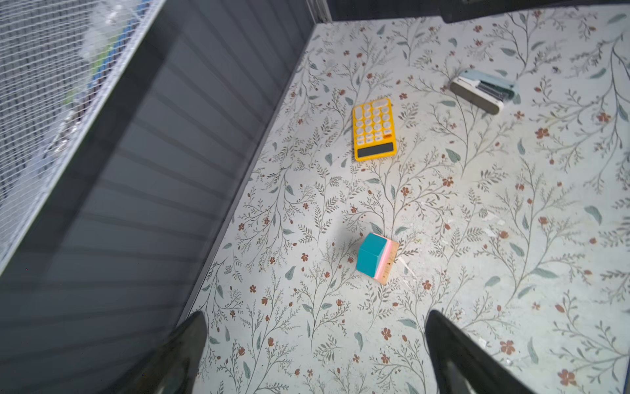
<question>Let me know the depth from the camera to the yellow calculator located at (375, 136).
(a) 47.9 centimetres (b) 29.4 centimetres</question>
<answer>a</answer>
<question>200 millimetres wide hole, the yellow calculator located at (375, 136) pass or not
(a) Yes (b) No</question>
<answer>a</answer>
